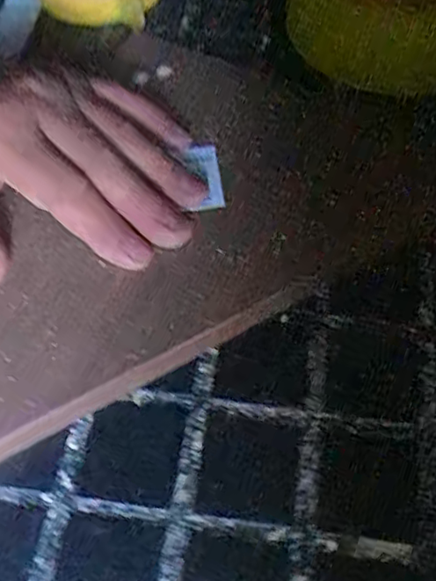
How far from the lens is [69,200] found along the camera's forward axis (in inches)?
11.13

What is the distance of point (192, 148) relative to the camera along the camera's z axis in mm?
321

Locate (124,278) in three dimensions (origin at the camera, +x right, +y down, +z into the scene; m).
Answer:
(-0.043, -0.006, 0.286)

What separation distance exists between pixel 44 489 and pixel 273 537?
0.319 ft

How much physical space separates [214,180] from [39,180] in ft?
0.28

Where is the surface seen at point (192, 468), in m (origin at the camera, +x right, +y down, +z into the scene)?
(-0.011, 0.075, 0.265)

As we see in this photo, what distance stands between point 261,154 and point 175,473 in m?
0.23

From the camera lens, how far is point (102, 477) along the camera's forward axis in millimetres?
264

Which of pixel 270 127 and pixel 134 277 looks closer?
pixel 134 277

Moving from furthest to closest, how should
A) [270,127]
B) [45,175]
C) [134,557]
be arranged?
[270,127] → [45,175] → [134,557]

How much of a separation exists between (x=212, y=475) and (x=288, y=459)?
3.3 cm

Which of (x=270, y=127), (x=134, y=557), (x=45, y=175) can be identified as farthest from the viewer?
(x=270, y=127)

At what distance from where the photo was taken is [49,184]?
0.922ft

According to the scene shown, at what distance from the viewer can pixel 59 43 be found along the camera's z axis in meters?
0.41

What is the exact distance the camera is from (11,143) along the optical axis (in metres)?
0.28

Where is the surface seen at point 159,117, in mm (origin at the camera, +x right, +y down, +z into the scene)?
(-30, -90, 324)

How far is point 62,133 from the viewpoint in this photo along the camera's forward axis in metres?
0.29

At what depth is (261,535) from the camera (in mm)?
250

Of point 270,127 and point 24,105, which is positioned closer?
point 24,105

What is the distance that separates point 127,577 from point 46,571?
0.03 metres

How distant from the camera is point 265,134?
1.285 feet

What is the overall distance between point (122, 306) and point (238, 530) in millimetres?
109

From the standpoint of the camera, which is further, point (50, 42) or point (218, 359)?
point (50, 42)
